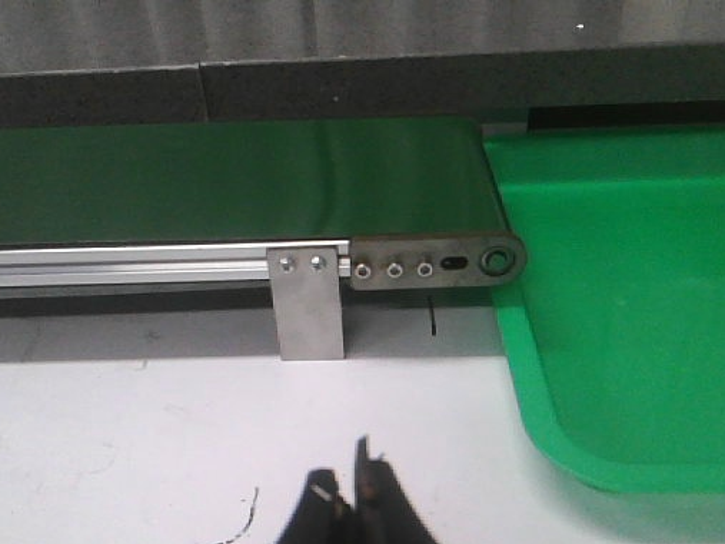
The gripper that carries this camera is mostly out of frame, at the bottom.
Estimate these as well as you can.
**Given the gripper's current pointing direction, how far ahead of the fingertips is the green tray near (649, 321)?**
Approx. 253 mm

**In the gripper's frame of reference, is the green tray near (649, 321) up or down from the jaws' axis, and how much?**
57 mm down

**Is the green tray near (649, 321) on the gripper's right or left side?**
Right

